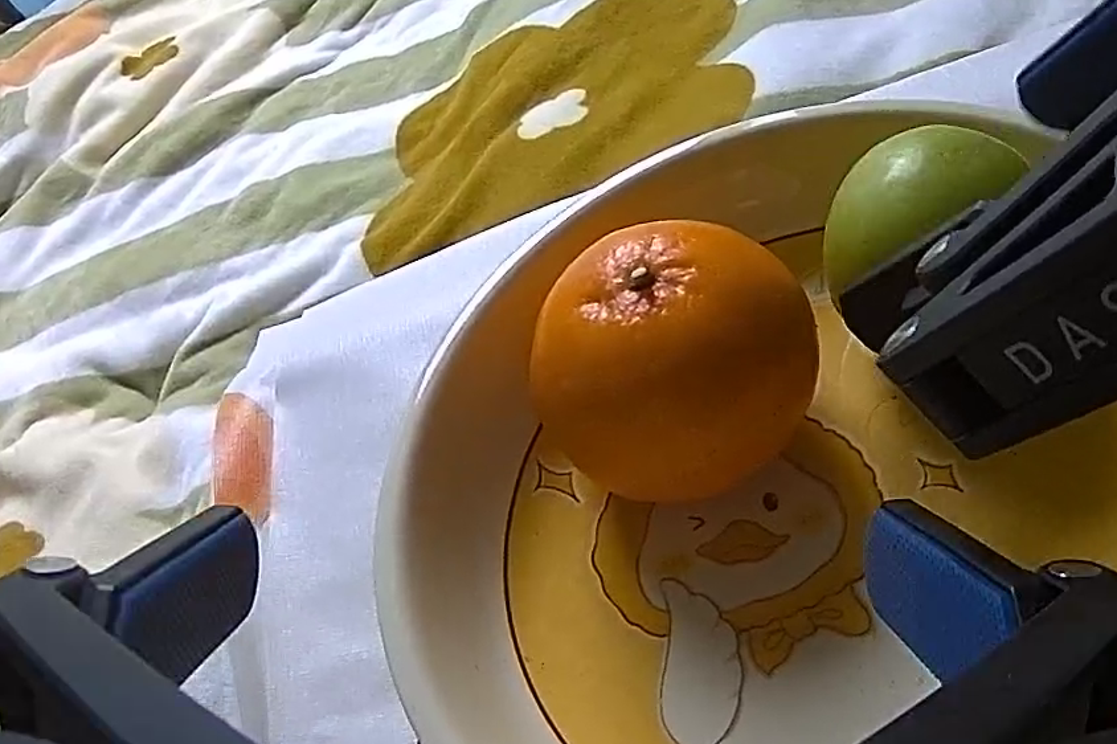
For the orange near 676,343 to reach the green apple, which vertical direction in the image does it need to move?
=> Up
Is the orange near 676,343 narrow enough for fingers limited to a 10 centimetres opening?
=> Yes
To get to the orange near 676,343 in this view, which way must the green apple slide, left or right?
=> Left
